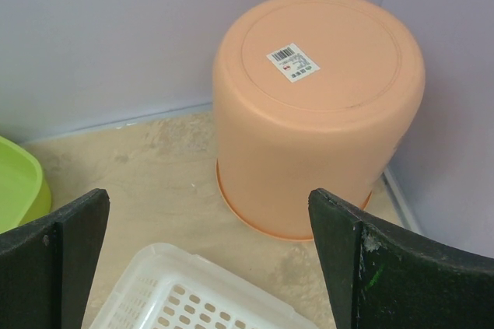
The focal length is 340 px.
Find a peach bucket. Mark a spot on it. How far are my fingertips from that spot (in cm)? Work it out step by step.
Where the fingertips would meet: at (208, 195), depth ≈ 15.0 cm
Peach bucket: at (311, 117), depth ≈ 28.8 cm
Forward = object depth − fingertip depth = 28.8 − 15.0 = 13.8 cm
Right of the fingertips ≈ 8.7 cm
Down from the fingertips ≈ -5.3 cm
Total distance = √(forward² + right² + down²) = √(13.8² + 8.7² + (-5.3)²) = 17.2 cm
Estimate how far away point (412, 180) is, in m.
0.510
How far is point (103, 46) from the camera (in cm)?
49.7
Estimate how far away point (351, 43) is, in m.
0.323
